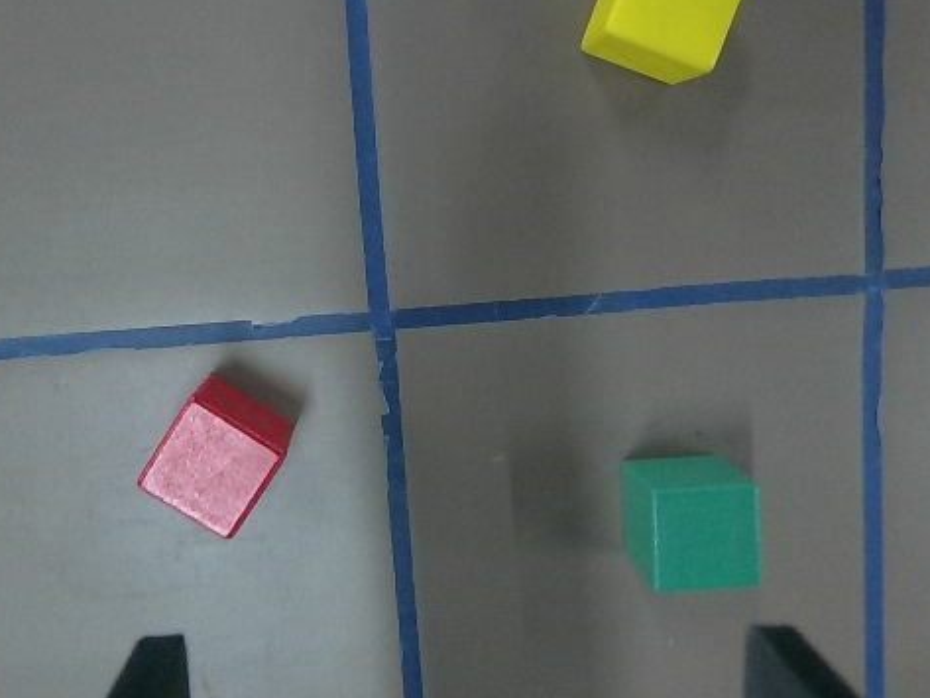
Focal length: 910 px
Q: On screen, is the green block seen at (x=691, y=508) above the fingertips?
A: Yes.
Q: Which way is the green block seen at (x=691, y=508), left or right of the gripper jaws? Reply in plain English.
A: To center on the green block seen at (x=691, y=508), the arm must translate right.
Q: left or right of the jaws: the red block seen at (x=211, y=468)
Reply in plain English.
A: Horizontally, the red block seen at (x=211, y=468) is offset from the gripper to the left.
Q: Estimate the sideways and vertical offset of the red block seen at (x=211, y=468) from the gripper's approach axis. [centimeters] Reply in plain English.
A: To center the red block seen at (x=211, y=468) on the tool axis, the gripper moves 9.1 centimeters left and 3.2 centimeters down.
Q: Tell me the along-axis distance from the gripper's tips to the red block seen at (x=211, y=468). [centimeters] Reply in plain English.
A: The approach-axis offset between the TCP and the red block seen at (x=211, y=468) is 23.2 centimeters.
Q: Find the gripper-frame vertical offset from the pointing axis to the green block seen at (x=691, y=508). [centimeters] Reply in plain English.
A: The up/down offset of the green block seen at (x=691, y=508) from the tool axis, in the tool frame, is 5.2 centimeters down.
